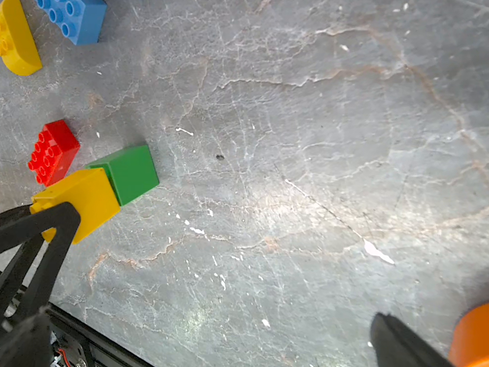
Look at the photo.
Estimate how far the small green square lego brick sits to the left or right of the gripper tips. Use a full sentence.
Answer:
Seen from the wrist camera, the small green square lego brick is offset from the fingertips by 2.5 in to the left.
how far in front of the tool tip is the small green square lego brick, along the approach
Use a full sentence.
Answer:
Only counting the approach direction, the small green square lego brick is forward of the fingertip plane by 5.7 in.
